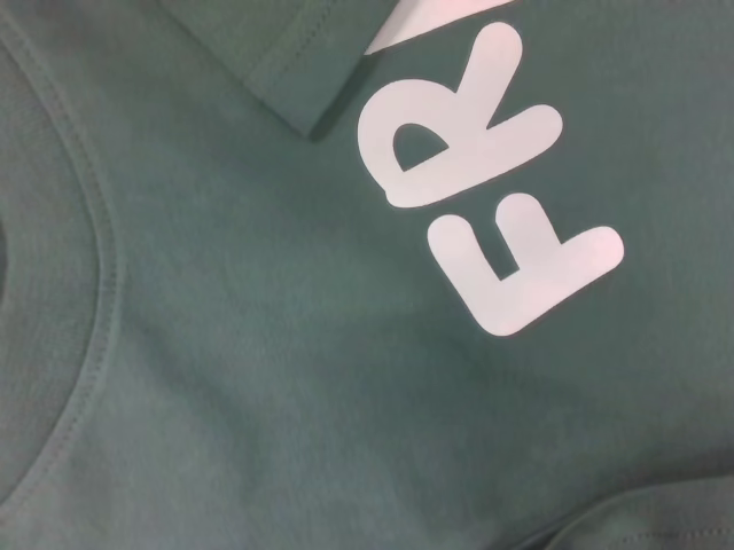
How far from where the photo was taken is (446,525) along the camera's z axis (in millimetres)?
186

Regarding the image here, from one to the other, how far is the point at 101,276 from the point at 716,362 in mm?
166

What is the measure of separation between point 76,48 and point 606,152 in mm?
139

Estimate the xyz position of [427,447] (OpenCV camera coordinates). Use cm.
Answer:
(1.4, 4.4, 18.4)

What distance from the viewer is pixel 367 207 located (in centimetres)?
18.3

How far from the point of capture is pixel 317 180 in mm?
181

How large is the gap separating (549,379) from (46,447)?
130 mm

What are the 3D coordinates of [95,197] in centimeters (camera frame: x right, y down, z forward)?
(-6.8, -2.0, 17.1)

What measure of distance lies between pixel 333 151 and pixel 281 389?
63 mm

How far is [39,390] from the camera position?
170 mm

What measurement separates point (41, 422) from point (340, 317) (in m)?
0.08

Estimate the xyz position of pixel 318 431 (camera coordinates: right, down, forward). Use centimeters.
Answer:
(-1.4, 3.9, 18.1)

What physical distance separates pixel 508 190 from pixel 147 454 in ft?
0.38

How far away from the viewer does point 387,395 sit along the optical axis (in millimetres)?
183

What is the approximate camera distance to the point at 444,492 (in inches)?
7.29

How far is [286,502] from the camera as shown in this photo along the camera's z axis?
0.589 ft

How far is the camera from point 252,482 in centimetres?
17.8

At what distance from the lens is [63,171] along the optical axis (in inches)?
6.67
